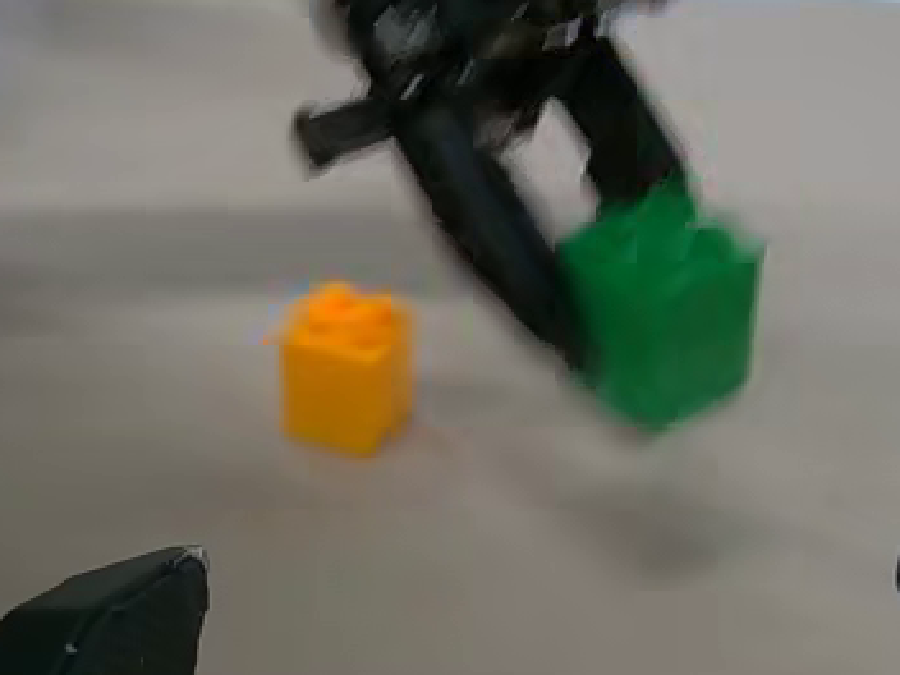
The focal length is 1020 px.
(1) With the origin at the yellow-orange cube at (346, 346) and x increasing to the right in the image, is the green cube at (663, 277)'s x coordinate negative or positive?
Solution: Positive.
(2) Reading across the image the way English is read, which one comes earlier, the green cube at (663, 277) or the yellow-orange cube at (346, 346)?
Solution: The yellow-orange cube.
